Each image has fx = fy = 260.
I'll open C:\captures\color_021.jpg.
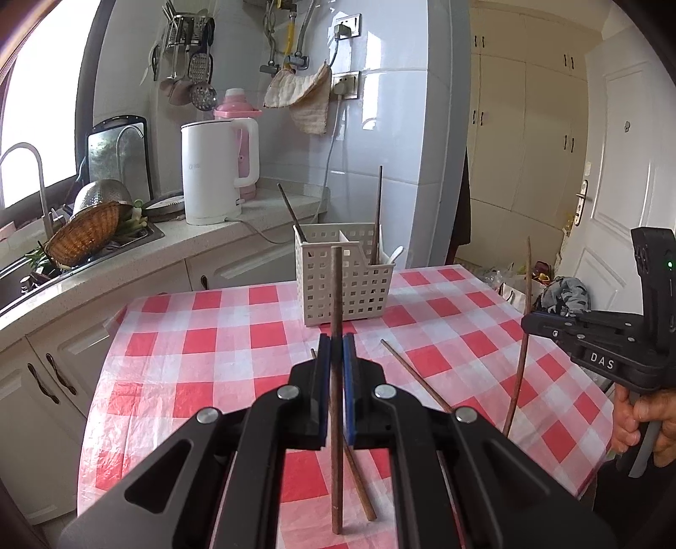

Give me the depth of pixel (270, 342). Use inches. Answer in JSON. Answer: {"value_in": 15.0}
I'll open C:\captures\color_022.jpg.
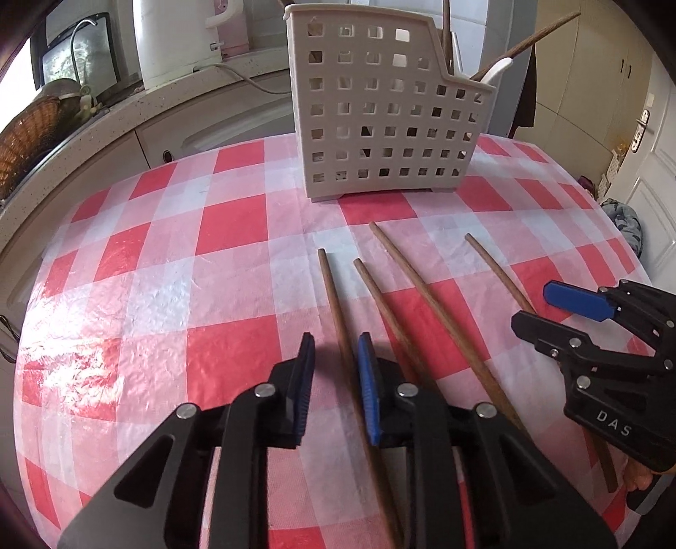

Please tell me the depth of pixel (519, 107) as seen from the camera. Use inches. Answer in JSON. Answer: {"value_in": 17.2}
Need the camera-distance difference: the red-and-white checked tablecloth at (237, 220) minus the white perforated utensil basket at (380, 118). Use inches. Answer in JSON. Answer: {"value_in": 1.6}
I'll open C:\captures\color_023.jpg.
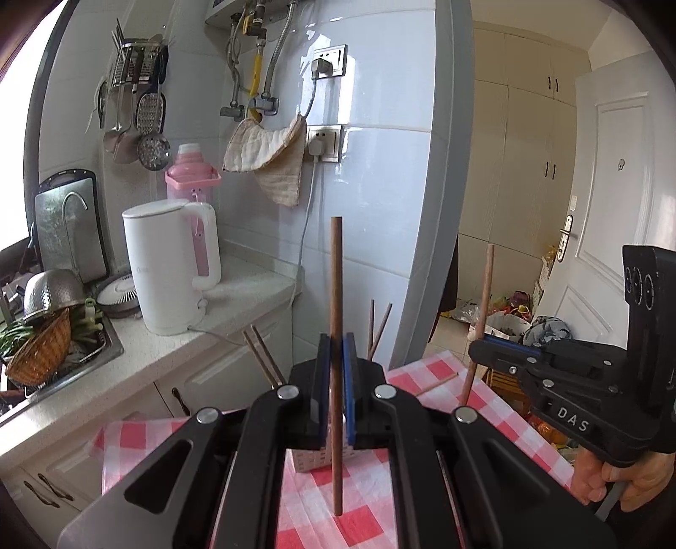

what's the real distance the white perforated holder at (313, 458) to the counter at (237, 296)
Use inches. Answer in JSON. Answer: {"value_in": 16.6}
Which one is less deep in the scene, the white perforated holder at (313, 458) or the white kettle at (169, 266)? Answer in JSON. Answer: {"value": "white perforated holder"}
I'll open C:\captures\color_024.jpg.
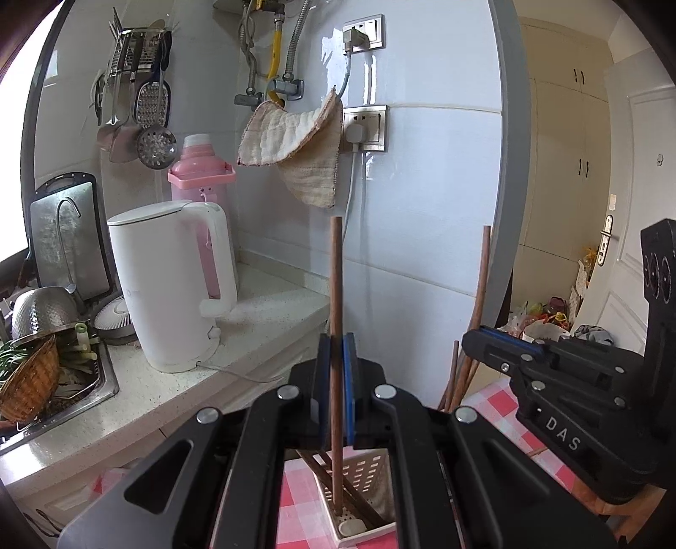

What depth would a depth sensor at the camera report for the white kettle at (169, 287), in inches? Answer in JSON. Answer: {"value_in": 12.1}
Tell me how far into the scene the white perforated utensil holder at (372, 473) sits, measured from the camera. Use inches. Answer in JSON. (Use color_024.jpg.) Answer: {"value_in": 9.1}
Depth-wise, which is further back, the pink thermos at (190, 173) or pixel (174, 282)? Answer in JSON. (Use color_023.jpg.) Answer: {"value": "pink thermos at (190, 173)"}
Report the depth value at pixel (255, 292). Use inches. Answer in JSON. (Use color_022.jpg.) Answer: {"value_in": 5.9}
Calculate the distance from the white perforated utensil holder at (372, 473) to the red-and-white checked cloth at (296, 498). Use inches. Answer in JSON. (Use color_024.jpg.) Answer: {"value_in": 5.1}
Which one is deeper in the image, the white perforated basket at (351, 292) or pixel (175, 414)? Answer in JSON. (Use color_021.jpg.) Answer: {"value": "white perforated basket at (351, 292)"}
